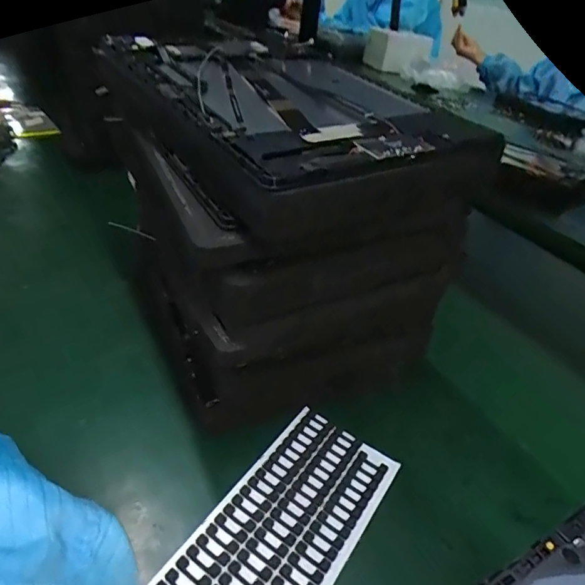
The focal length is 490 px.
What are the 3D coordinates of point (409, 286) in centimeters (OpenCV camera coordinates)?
(7.0, -0.4, 28.8)

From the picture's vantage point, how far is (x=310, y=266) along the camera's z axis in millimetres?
235

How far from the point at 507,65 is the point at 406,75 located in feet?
1.223

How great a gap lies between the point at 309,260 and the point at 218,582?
158 millimetres

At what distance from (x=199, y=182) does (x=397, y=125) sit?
0.108 meters

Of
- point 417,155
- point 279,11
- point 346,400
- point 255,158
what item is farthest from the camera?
point 279,11

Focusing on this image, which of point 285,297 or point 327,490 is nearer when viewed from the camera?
point 285,297

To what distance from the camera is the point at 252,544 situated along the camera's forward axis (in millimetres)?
247

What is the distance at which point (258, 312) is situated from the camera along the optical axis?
9.53 inches

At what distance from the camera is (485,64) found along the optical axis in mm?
1515

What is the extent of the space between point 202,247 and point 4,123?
20.40 inches

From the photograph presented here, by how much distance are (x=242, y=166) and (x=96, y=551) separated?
0.517 feet

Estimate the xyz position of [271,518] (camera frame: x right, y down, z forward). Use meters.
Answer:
(-0.011, 0.121, 0.259)

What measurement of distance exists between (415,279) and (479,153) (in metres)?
0.076

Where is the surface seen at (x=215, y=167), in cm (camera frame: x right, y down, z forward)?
(-3.7, -6.0, 23.3)

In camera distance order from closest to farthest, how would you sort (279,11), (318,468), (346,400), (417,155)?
(417,155), (318,468), (346,400), (279,11)

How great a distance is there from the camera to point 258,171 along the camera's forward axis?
20.0 cm

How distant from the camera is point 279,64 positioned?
0.365m

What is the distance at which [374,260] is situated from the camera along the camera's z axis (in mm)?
256

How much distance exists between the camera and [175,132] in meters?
0.269

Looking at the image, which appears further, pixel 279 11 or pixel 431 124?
pixel 279 11

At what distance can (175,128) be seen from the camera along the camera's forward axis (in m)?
0.268

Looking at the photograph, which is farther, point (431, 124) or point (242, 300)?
point (431, 124)
